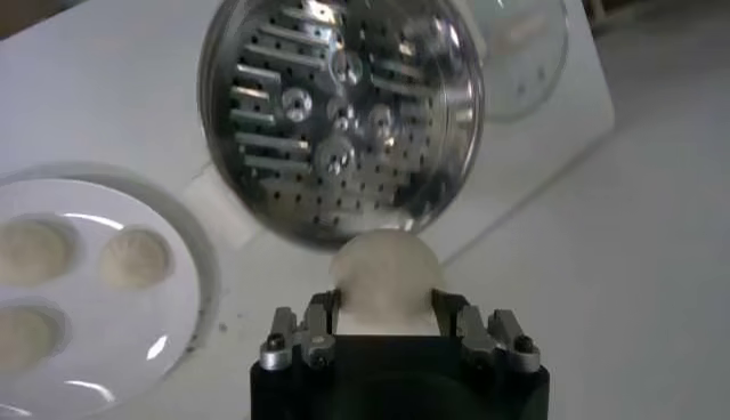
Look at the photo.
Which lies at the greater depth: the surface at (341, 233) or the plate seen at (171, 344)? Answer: plate seen at (171, 344)
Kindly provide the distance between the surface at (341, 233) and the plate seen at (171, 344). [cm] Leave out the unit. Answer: 32.4
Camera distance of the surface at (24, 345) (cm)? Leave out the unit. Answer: 48.5
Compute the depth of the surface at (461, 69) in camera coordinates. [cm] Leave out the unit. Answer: 40.7
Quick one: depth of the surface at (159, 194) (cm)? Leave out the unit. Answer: 51.3
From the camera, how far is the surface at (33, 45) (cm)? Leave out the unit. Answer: 44.3
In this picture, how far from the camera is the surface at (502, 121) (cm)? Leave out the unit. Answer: 66.5
